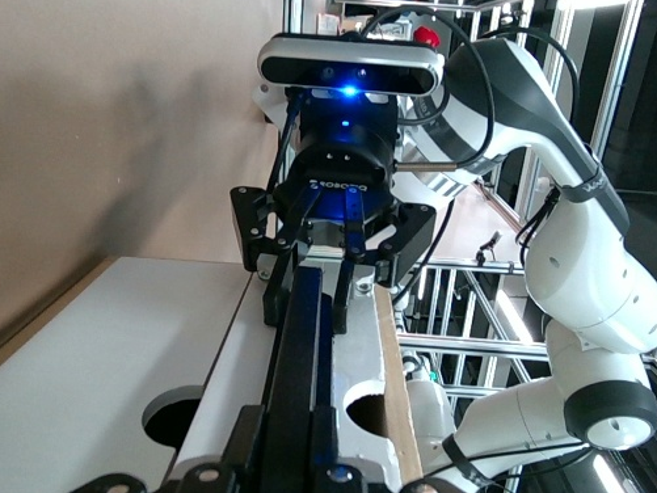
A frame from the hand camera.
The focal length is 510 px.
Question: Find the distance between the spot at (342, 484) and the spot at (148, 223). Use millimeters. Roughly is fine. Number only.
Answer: 401

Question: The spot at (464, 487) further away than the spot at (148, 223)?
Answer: yes

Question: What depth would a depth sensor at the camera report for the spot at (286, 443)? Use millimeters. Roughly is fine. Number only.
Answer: 138

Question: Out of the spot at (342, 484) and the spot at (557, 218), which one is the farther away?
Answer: spot at (557, 218)

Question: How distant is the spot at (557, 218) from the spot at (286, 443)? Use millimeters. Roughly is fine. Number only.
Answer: 452

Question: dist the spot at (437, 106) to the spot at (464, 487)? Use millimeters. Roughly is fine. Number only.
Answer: 565

